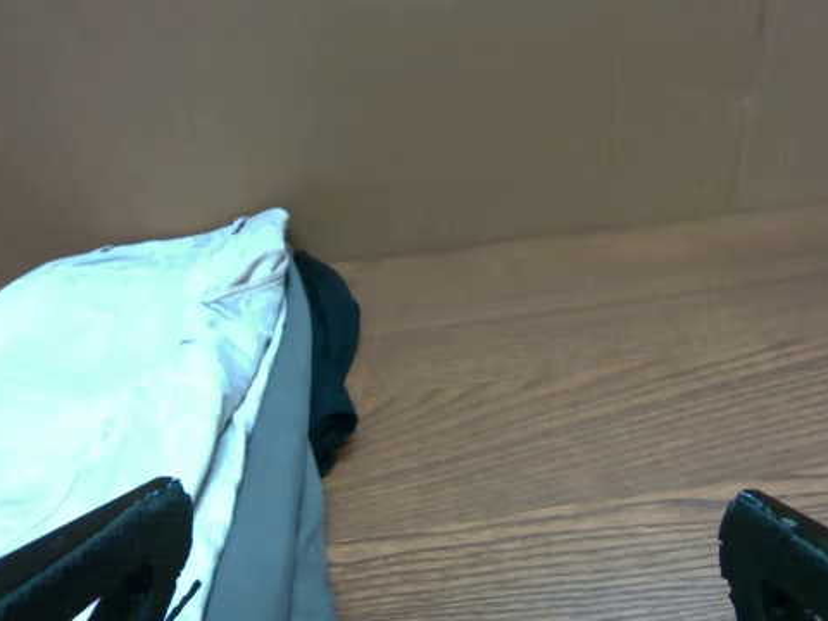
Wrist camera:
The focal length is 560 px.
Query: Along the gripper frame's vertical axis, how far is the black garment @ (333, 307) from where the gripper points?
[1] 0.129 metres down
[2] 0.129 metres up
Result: [1]
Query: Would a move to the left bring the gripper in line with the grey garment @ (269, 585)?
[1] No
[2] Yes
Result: [2]
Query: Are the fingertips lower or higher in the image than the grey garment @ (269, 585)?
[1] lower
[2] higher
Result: [2]
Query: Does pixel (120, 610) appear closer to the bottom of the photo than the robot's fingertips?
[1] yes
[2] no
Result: [1]
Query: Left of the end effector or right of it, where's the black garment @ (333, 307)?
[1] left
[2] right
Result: [1]
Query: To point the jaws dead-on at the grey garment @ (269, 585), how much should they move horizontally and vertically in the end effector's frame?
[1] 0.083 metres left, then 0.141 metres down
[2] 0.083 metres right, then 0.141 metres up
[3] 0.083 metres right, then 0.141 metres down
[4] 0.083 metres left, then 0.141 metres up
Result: [1]
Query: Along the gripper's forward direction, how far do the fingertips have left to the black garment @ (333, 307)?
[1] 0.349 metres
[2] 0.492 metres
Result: [1]
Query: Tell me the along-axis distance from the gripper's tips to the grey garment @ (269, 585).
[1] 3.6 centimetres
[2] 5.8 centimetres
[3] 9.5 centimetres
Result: [3]
